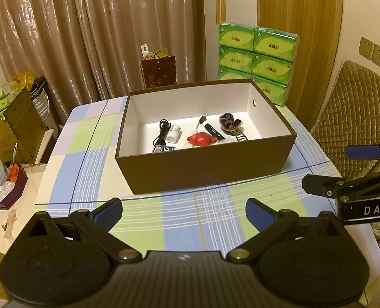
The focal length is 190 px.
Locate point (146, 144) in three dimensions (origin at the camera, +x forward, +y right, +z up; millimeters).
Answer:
(495, -114, 26)

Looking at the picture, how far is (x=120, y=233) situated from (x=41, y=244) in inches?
12.01

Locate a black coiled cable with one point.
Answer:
(163, 130)

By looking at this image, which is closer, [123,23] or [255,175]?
[255,175]

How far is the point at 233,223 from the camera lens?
13.15 inches

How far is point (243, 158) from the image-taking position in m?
0.345

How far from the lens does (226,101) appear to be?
0.532 m

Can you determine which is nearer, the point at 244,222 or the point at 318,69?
the point at 244,222

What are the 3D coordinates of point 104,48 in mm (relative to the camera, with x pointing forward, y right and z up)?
(1194, -639, 804)

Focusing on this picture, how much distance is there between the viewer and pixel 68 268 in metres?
0.047

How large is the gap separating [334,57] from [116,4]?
138.8cm

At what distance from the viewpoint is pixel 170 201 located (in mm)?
377

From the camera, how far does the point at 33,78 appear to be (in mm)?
1065

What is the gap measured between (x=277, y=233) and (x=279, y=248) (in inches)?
0.44

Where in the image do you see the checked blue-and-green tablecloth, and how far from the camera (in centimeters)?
(213, 215), 34.9 centimeters

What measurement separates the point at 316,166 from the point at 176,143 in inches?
14.29

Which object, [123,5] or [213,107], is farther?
[123,5]

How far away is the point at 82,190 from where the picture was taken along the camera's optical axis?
0.398 metres

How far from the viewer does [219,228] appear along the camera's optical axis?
32.9 cm
